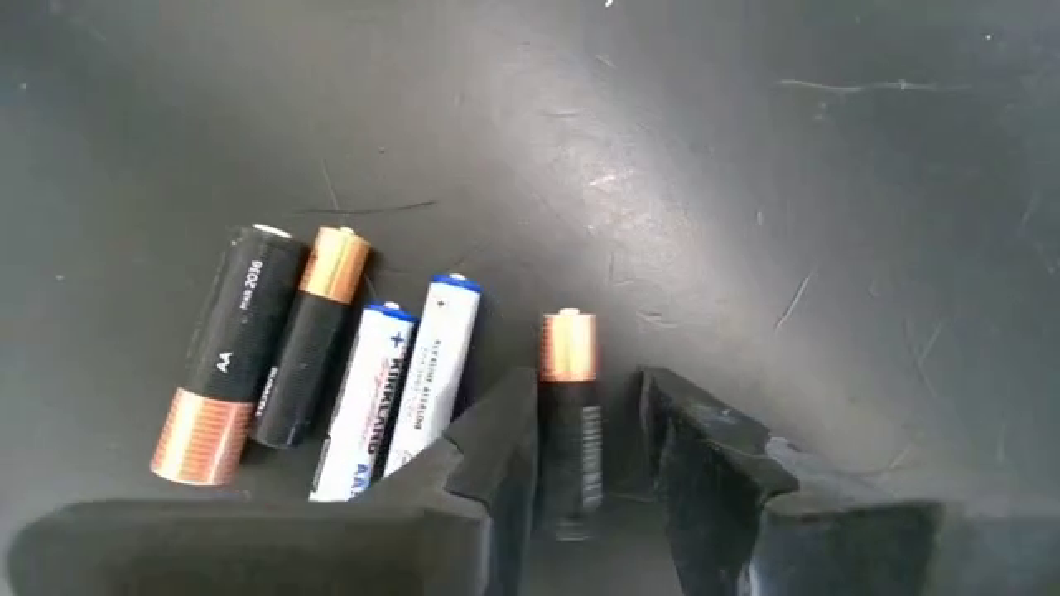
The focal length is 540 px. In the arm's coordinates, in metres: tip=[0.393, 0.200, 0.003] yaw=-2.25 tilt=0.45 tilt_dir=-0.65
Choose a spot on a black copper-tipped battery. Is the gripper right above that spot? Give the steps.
Black copper-tipped battery: pixel (568, 406)
Where the gripper would land: (587, 392)
Error right in the image ≈ -0.004 m
Error up in the image ≈ -0.002 m
Image right, in the arm's axes = (cos(yaw), sin(yaw)) = (cos(-2.25), sin(-2.25)) = (-0.628, -0.778)
Image up, in the arm's axes = (-sin(yaw), cos(yaw)) = (0.778, -0.628)
Move = error right * image right + error up * image up = -0.004 * (-0.628, -0.778) + (-0.002) * (0.778, -0.628) = (0.001, 0.004) m
New position = tip + move = (0.393, 0.200) + (0.001, 0.004) = (0.394, 0.204) m
Length of the move = sqrt(0.001^2 + 0.004^2) = 0.004 m
Lined up (within 0.02 m)? 0.004 < 0.02, so yes
